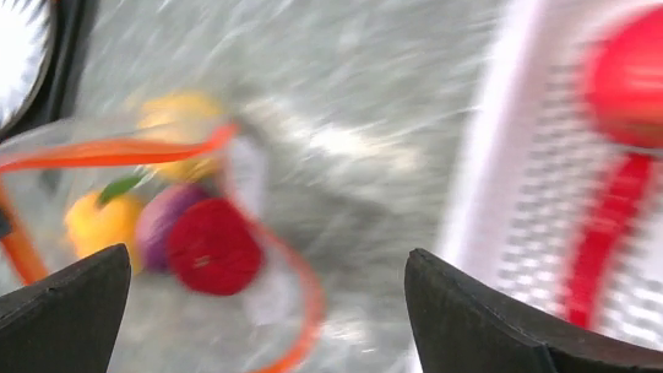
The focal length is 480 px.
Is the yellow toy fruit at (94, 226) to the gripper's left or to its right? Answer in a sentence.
The yellow toy fruit at (94, 226) lies to the gripper's left.
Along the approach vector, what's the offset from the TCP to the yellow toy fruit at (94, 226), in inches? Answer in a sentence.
For the fingertips to be even with the yellow toy fruit at (94, 226), the arm must advance 6.0 inches.
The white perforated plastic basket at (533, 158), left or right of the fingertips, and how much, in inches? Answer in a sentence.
The left/right gap between the gripper fingers and the white perforated plastic basket at (533, 158) measures 6.9 inches right.
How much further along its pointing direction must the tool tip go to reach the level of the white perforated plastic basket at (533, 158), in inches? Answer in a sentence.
The along-axis distance from the fingertips to the white perforated plastic basket at (533, 158) works out to 5.9 inches.
